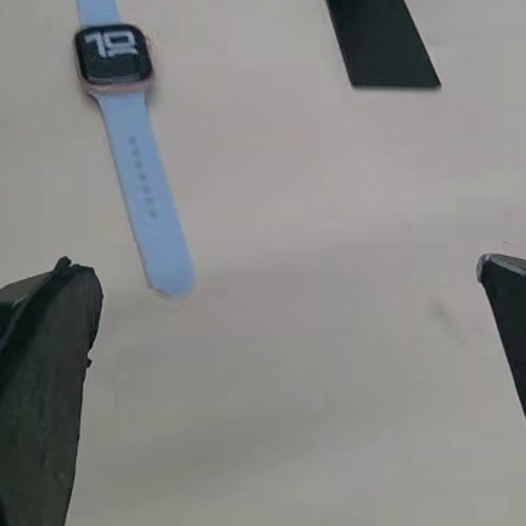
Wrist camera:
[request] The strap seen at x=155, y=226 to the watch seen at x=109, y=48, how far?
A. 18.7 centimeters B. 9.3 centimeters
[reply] B. 9.3 centimeters
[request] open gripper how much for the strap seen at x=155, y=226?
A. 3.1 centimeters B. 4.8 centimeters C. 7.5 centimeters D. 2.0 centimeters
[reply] D. 2.0 centimeters
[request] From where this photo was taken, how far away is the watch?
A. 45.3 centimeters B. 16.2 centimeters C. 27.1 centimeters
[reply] C. 27.1 centimeters
